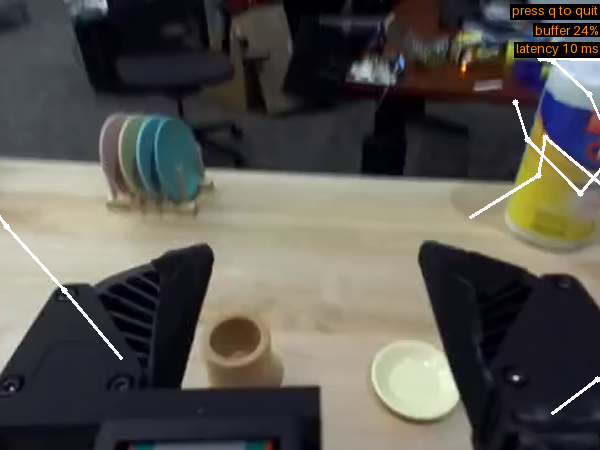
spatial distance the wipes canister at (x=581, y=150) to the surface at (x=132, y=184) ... 0.533 m
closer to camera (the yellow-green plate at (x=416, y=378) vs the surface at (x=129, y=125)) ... The yellow-green plate at (x=416, y=378)
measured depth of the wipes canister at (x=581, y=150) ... 0.484 m
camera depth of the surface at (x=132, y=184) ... 0.598 m
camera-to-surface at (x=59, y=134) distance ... 2.863 m
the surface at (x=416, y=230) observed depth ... 0.602 m
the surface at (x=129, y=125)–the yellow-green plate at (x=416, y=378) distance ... 0.455 m
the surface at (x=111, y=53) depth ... 3.067 m
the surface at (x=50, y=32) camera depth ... 4.838 m
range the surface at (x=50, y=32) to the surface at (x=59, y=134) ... 2.699 m
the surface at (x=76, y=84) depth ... 3.578 m
